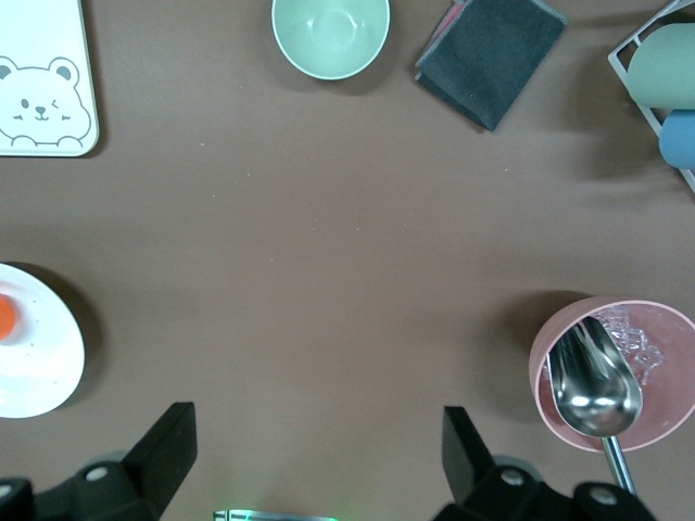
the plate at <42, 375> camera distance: 58 centimetres
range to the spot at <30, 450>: 63 centimetres
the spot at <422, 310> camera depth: 57 centimetres
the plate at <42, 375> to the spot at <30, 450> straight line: 15 centimetres
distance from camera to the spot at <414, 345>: 58 centimetres
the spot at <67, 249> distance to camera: 55 centimetres
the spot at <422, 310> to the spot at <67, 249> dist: 48 centimetres
